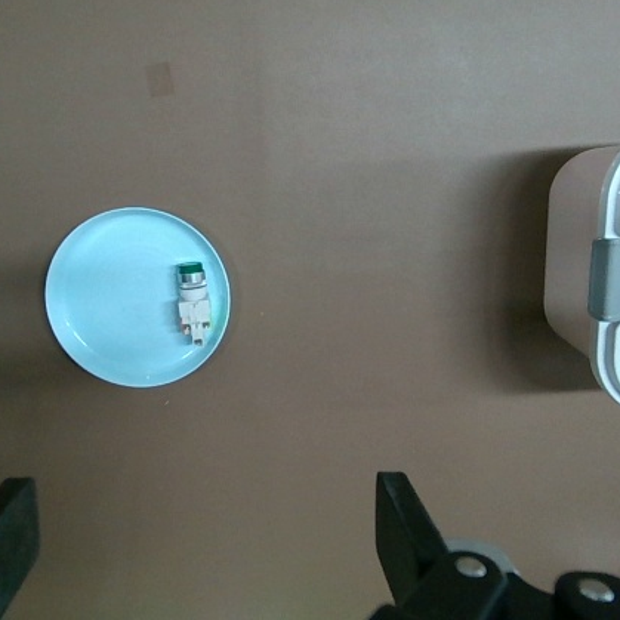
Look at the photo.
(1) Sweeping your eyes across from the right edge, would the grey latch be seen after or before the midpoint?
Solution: Before
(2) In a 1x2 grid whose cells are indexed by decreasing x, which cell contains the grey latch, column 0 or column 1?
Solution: Column 0
